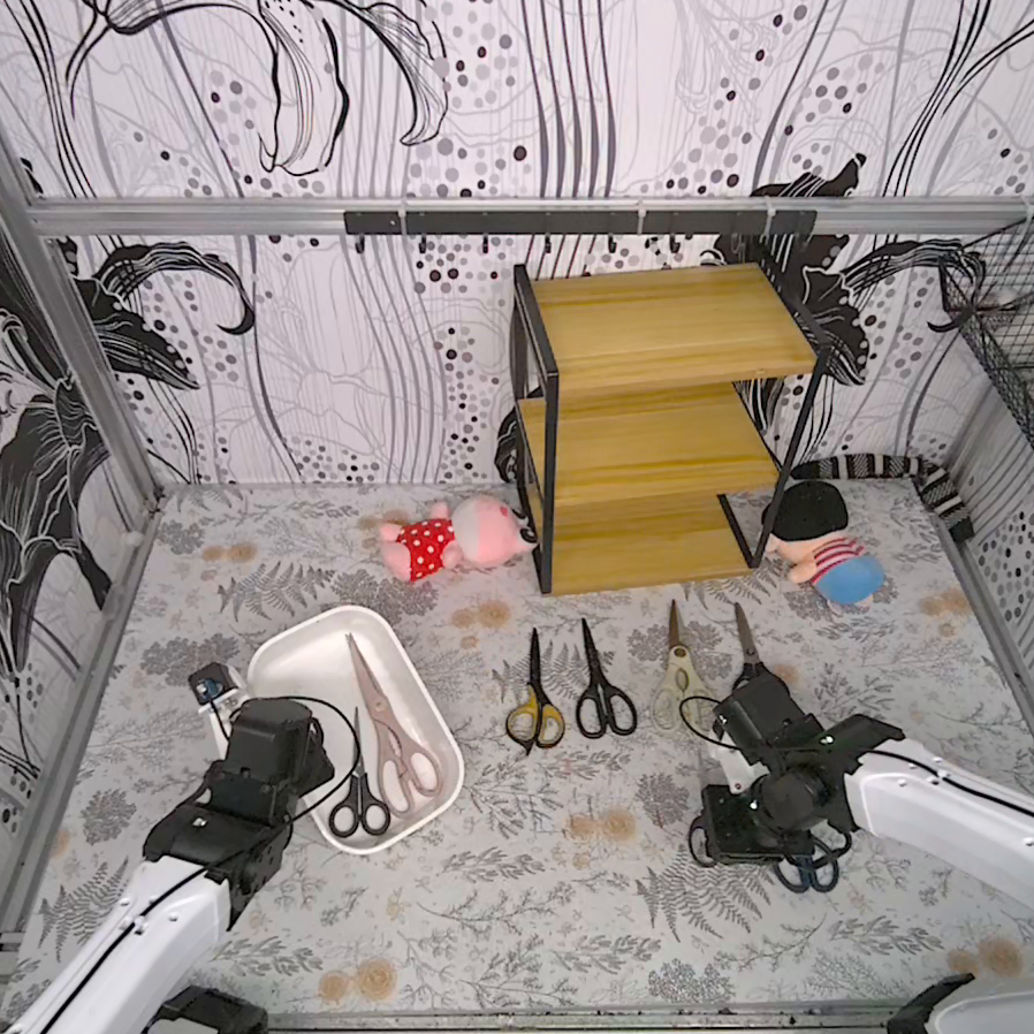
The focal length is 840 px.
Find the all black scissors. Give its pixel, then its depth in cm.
(603, 706), 100.1 cm
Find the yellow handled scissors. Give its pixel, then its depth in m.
(539, 723), 0.980 m
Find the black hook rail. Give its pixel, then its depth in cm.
(355, 223), 92.5 cm
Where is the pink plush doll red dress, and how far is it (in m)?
(479, 531), 1.096 m
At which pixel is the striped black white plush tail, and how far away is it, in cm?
(941, 488), 122.8 cm
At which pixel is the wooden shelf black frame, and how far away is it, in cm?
(660, 415), 109.3 cm
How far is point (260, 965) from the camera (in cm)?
82.7
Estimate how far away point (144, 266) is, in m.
1.00
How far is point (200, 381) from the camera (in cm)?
113.3
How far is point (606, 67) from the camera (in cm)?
84.4
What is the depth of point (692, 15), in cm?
80.9
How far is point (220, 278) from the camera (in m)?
1.01
